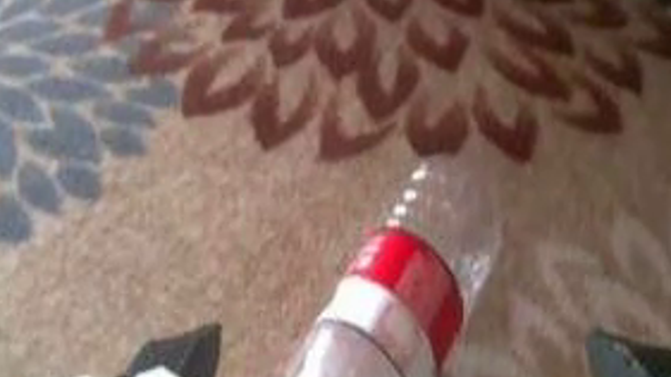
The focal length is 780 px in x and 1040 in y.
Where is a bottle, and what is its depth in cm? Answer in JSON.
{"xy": [368, 363], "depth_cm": 35.9}
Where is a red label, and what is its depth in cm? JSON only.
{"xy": [395, 261], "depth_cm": 39.0}
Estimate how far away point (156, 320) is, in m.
0.443
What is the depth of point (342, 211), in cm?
50.5
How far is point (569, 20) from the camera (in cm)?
66.2
